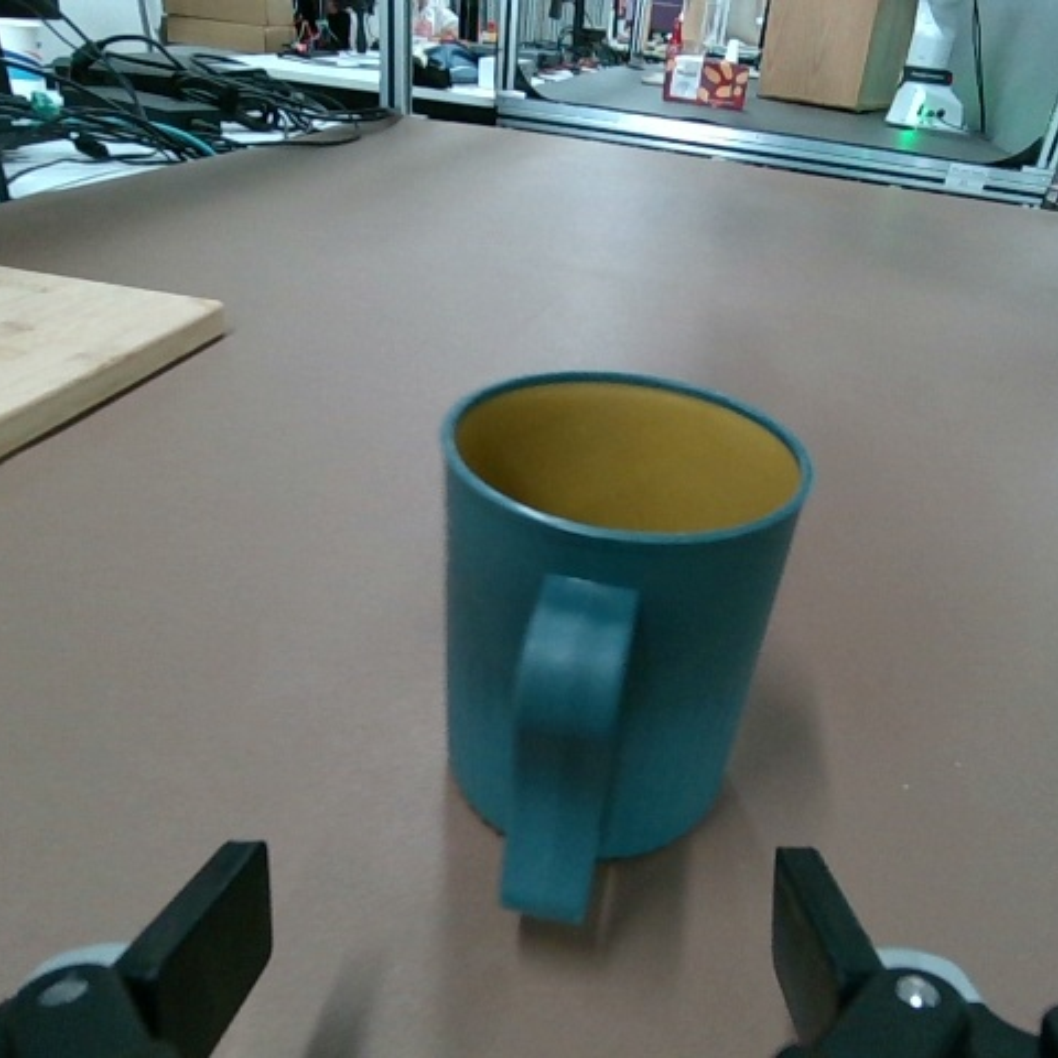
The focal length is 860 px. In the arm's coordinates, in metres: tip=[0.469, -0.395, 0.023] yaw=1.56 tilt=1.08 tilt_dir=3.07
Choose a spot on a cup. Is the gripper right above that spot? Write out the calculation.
Cup: at (624, 508)
Where the gripper would land: (526, 861)
Offset right in the picture ≈ 0.022 m
Offset up in the picture ≈ 0.092 m
Picture right, in the arm's axes = (cos(yaw), sin(yaw)) = (cos(1.56), sin(1.56)) = (0.011, 1.000)
Picture up, in the arm's axes = (-sin(yaw), cos(yaw)) = (-1.000, 0.011)
Move = offset right × picture right + offset up × picture up = 0.022 × (0.011, 1.000) + 0.092 × (-1.000, 0.011) = (-0.092, 0.023) m
Goal = tip + move = (0.469, -0.395) + (-0.092, 0.023) = (0.377, -0.372) m
Distance to move = √((-0.092)² + 0.023²) = 0.095 m
Lined up (within 0.02 m)? 0.095 ≥ 0.02, so no
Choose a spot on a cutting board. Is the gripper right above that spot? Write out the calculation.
Cutting board: at (36, 347)
Where the gripper would land: (526, 861)
Offset right in the picture ≈ -0.235 m
Offset up in the picture ≈ 0.272 m
Picture right, in the arm's axes = (cos(yaw), sin(yaw)) = (cos(1.56), sin(1.56)) = (0.011, 1.000)
Picture up, in the arm's axes = (-sin(yaw), cos(yaw)) = (-1.000, 0.011)
Move = offset right × picture right + offset up × picture up = -0.235 × (0.011, 1.000) + 0.272 × (-1.000, 0.011) = (-0.275, -0.232) m
Goal = tip + move = (0.469, -0.395) + (-0.275, -0.232) = (0.194, -0.627) m
Distance to move = √((-0.275)² + (-0.232)²) = 0.360 m
Lined up (within 0.02 m)? 0.360 ≥ 0.02, so no
